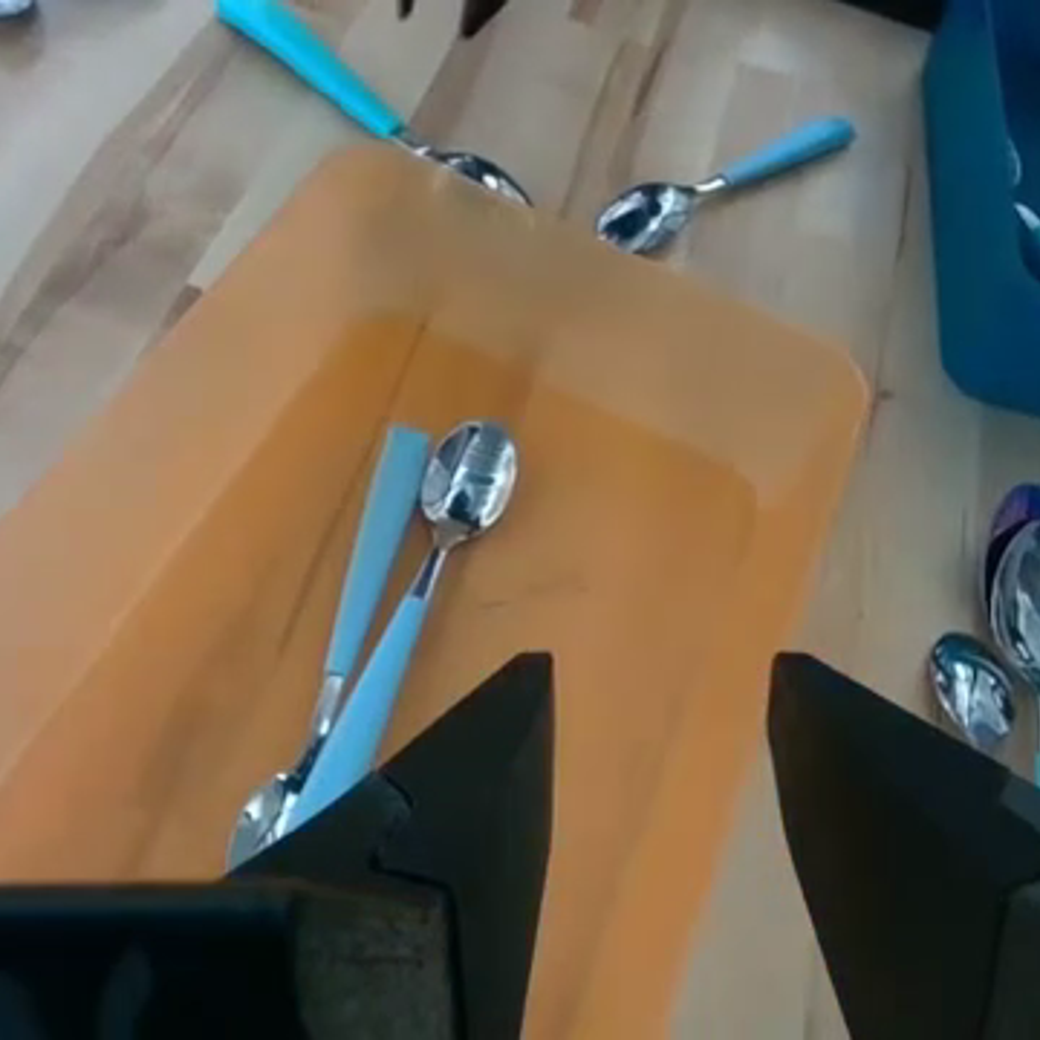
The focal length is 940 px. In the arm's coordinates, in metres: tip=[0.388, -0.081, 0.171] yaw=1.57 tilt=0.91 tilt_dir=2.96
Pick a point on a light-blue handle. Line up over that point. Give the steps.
Light-blue handle: at (824, 134)
Where the gripper would land: (479, 924)
Error right in the picture ≈ 0.143 m
Error up in the picture ≈ 0.349 m
Picture right, in the arm's axes = (cos(yaw), sin(yaw)) = (cos(1.57), sin(1.57)) = (0.001, 1.000)
Picture up, in the arm's axes = (-sin(yaw), cos(yaw)) = (-1.000, 0.001)
Move = error right × picture right + error up × picture up = 0.143 × (0.001, 1.000) + 0.349 × (-1.000, 0.001) = (-0.349, 0.143) m
Target = tip + move = (0.388, -0.081) + (-0.349, 0.143) = (0.039, 0.062) m
Length of the move = √((-0.349)² + 0.143²) = 0.377 m
Already lined up (within 0.02 m)? 0.377 ≥ 0.02, so no
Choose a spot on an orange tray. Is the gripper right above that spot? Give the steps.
Orange tray: at (41, 749)
Where the gripper would land: (479, 924)
Error right in the picture ≈ -0.125 m
Error up in the picture ≈ 0.042 m
Picture right, in the arm's axes = (cos(yaw), sin(yaw)) = (cos(1.57), sin(1.57)) = (0.001, 1.000)
Picture up, in the arm's axes = (-sin(yaw), cos(yaw)) = (-1.000, 0.001)
Move = error right × picture right + error up × picture up = -0.125 × (0.001, 1.000) + 0.042 × (-1.000, 0.001) = (-0.042, -0.125) m
Target = tip + move = (0.388, -0.081) + (-0.042, -0.125) = (0.346, -0.206) m
Length of the move = √((-0.042)² + (-0.125)²) = 0.132 m
Lined up (within 0.02 m)? 0.132 ≥ 0.02, so no
